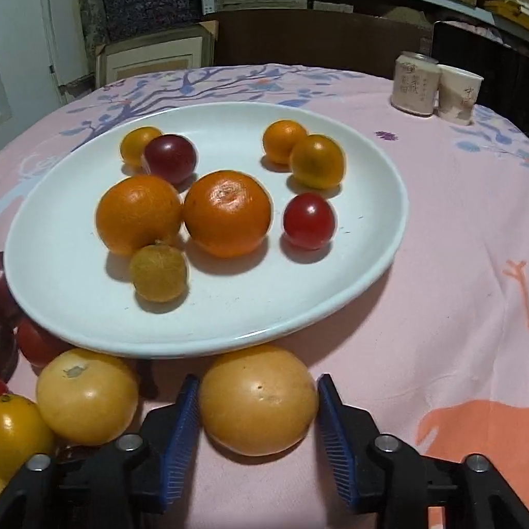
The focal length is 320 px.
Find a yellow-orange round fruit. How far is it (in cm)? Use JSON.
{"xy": [258, 399], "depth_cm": 10.2}
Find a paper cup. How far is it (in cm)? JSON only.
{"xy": [459, 92], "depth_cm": 30.5}
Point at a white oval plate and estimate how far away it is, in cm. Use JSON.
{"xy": [62, 281], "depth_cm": 15.4}
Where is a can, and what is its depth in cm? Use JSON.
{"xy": [413, 85], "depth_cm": 31.8}
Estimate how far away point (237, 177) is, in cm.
14.8
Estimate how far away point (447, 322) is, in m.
0.141
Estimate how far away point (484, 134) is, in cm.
32.0
